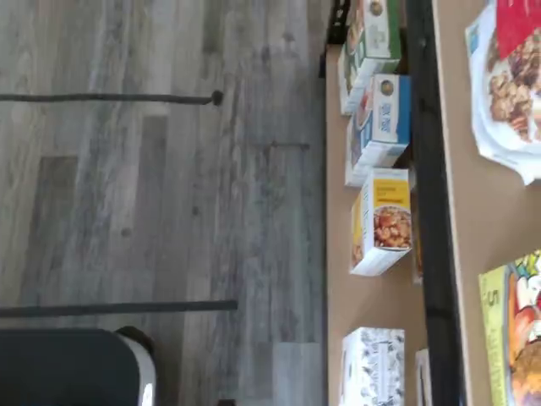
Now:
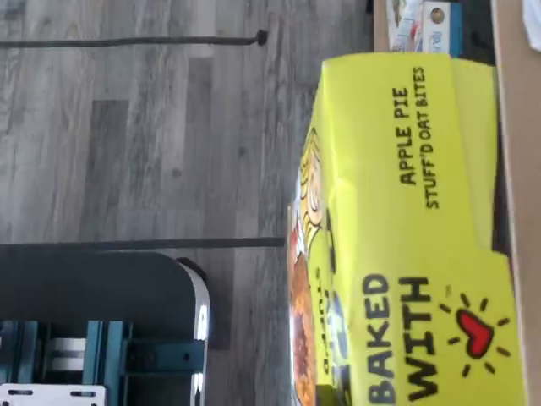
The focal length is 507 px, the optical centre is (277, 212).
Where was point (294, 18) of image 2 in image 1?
[250, 80]
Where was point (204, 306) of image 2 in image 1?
[149, 385]
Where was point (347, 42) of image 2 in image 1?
[301, 105]
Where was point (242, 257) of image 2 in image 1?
[192, 322]
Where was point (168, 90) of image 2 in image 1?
[120, 148]
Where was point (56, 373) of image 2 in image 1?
out of view
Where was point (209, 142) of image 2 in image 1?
[161, 201]
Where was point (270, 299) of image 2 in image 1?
[222, 366]
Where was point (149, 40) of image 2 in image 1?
[102, 96]
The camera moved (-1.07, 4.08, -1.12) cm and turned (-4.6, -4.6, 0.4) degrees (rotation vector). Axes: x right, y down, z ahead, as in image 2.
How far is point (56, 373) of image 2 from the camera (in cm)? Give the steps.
Same point in image 1: out of view, so can't triangulate
Depth by eye ≈ 66.1 cm
